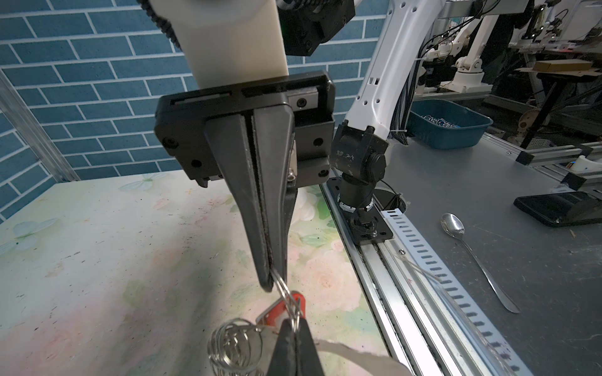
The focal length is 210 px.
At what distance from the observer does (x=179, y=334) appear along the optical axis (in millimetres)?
259

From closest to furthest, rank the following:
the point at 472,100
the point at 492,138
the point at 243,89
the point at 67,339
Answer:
the point at 243,89, the point at 67,339, the point at 492,138, the point at 472,100

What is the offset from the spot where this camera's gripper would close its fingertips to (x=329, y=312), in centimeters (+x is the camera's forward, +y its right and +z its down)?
(17.9, 4.5, 8.4)

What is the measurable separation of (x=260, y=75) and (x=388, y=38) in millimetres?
296

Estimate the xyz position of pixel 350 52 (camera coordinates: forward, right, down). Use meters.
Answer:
(0.529, 0.141, -0.350)

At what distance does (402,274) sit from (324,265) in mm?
114

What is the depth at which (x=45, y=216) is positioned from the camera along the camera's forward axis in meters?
0.452

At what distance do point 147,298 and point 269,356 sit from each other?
27.5cm

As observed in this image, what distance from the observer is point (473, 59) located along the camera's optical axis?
0.939m

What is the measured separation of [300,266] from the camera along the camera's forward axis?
12.95 inches

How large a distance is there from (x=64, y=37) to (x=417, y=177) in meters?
0.832

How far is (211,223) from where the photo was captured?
408 mm

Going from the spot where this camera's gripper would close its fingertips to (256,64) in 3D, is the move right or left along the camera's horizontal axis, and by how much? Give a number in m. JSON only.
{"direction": "left", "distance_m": 0.019}

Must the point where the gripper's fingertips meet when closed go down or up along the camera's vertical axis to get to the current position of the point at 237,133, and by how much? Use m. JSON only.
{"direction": "up", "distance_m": 0.080}

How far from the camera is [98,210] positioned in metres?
0.460

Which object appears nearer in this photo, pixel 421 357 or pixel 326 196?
pixel 421 357

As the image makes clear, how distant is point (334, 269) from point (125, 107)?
625 millimetres

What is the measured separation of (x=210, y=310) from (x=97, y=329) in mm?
141

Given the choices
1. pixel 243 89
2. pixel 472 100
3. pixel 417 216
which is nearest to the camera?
pixel 243 89

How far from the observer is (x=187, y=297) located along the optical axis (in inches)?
11.66

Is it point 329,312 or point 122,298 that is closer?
point 329,312

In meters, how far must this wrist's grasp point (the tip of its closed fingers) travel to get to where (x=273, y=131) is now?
0.081

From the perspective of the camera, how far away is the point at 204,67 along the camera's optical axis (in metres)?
0.099

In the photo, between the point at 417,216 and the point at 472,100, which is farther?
the point at 472,100

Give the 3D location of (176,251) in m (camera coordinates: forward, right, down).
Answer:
(0.359, -0.200, 0.080)

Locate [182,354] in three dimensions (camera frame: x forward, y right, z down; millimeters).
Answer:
(243, -128, 165)

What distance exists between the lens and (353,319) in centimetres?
26.6
